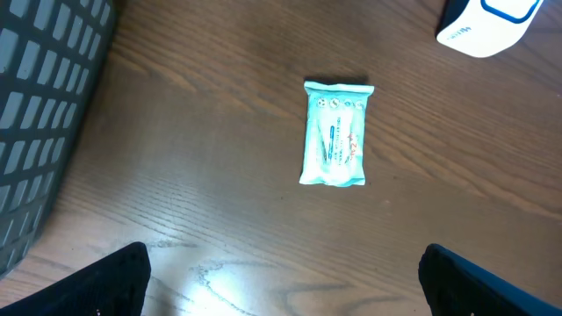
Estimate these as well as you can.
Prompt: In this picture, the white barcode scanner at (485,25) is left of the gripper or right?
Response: right

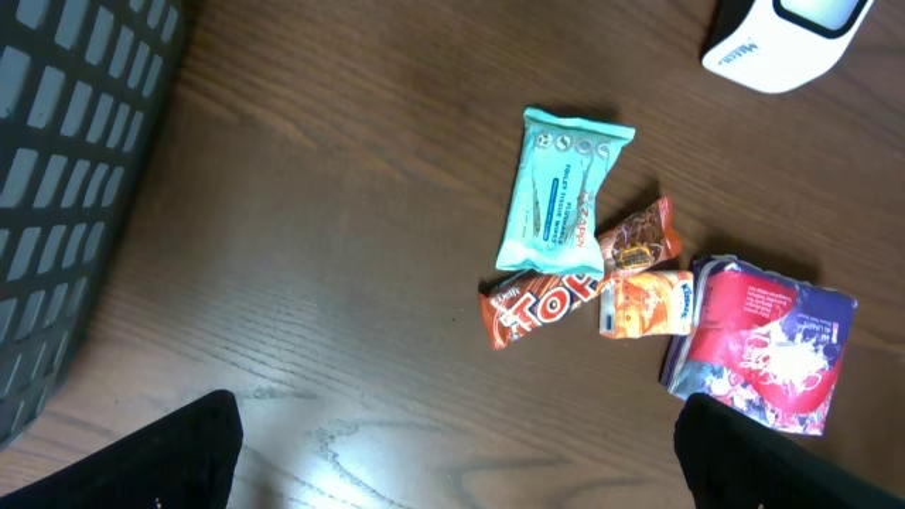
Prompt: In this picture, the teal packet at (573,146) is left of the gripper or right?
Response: right

